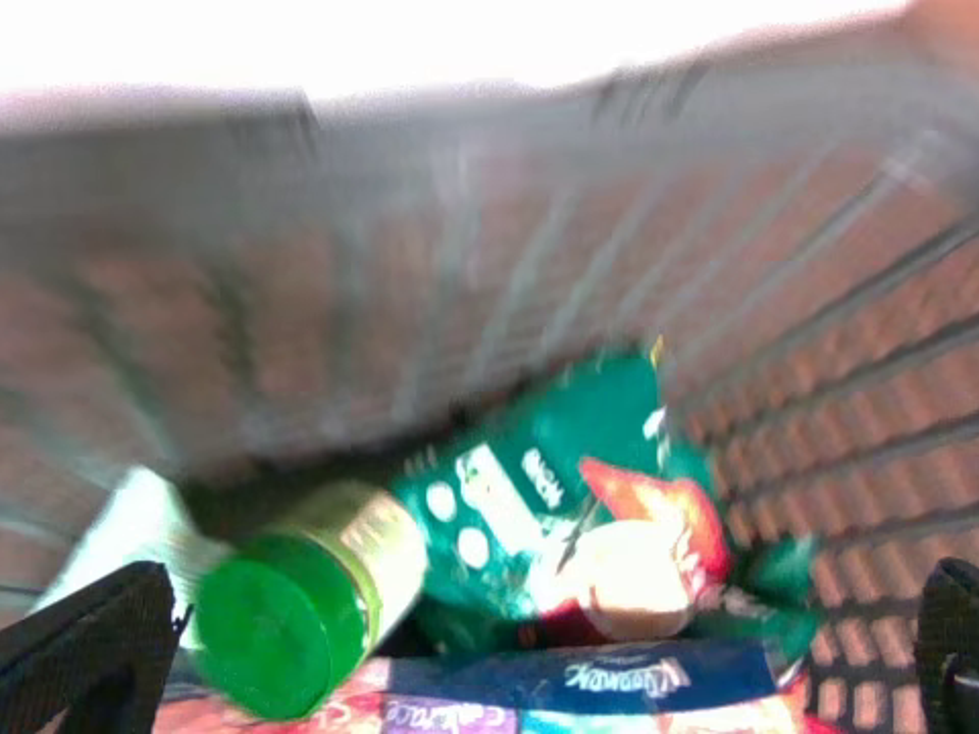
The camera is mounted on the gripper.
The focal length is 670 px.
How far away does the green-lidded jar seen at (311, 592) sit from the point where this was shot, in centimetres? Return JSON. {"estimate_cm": 24.1}
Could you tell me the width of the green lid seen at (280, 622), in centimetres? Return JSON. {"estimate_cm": 6.5}
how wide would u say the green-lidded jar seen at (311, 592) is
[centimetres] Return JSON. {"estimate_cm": 6.3}
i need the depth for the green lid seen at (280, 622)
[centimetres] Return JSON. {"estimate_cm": 24.2}
